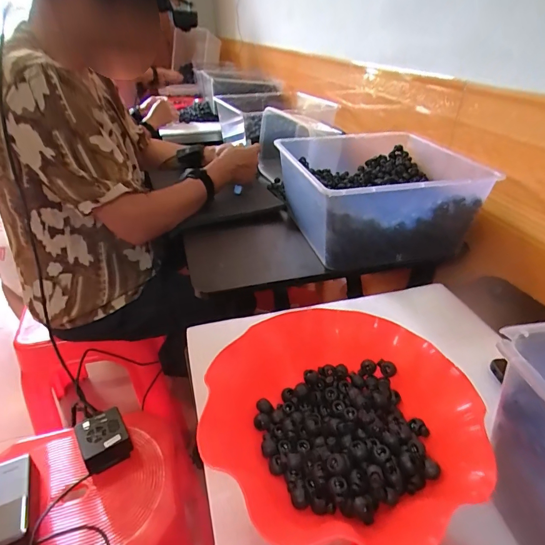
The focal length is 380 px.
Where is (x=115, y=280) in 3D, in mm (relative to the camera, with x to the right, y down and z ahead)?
(-341, 17, 837)

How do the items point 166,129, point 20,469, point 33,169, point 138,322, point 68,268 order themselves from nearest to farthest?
point 20,469
point 33,169
point 68,268
point 138,322
point 166,129

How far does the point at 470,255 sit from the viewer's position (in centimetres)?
69.4

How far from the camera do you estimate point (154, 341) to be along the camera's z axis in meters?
0.950

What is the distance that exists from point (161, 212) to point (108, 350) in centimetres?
39.1

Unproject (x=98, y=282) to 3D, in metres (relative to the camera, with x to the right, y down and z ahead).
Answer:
(-0.371, 0.021, 0.818)

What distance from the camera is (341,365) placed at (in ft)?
1.343

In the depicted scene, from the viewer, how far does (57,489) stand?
0.631m

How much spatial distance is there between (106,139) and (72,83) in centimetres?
10.6

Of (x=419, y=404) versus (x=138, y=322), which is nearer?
(x=419, y=404)

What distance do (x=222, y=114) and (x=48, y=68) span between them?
31.74 inches

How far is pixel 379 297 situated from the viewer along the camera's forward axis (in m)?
0.548

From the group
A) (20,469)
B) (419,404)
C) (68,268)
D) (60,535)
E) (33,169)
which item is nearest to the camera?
(419,404)

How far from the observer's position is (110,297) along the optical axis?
33.02 inches

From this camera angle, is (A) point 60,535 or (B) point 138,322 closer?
(A) point 60,535

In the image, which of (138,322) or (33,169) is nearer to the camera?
(33,169)

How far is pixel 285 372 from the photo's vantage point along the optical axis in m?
0.399

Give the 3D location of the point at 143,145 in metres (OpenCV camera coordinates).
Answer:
(-0.344, -0.339, 1.025)

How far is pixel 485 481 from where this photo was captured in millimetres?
268

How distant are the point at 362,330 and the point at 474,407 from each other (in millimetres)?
126

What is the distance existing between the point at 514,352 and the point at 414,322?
25.1 centimetres

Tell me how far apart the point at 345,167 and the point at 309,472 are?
62.9cm

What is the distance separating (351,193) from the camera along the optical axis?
53.8 centimetres
